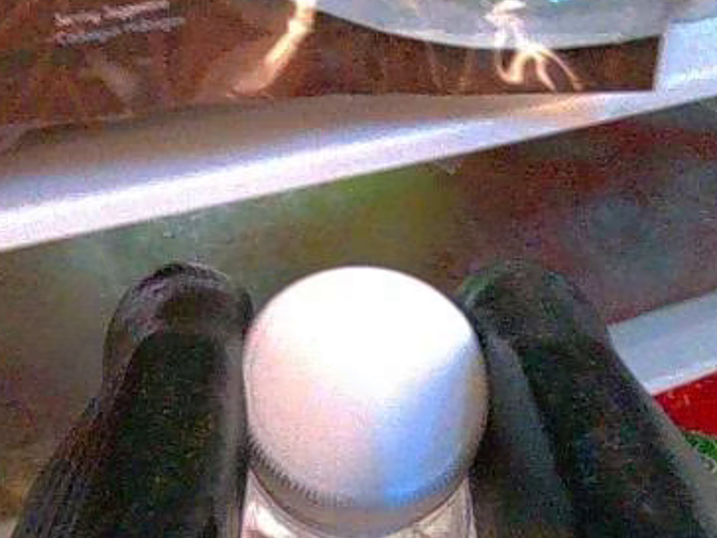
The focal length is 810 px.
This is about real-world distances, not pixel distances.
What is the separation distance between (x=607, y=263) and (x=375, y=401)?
342mm

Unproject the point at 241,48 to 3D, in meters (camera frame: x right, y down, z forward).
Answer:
(-0.020, -0.038, 0.136)

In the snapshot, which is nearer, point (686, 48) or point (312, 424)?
point (312, 424)

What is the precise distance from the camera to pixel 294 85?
5.54 inches

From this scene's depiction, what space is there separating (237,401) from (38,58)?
0.08 metres

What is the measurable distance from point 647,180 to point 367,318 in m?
0.40

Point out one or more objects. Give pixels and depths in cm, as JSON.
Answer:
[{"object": "white cap", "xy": [365, 389], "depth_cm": 7.9}]

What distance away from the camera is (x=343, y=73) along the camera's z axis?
0.14m

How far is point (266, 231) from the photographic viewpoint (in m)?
0.41

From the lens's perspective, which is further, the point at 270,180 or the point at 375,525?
the point at 270,180

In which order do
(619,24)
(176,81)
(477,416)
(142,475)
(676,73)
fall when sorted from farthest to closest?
(676,73) → (619,24) → (176,81) → (477,416) → (142,475)

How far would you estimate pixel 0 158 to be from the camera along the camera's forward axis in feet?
0.46

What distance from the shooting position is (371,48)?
5.67 inches

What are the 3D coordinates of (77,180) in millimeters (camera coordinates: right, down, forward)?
(-50, -16, 138)

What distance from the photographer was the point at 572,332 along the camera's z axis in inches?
3.15

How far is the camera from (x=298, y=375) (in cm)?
8.0

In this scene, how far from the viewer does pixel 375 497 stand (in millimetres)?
77

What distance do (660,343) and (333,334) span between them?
30.6 cm
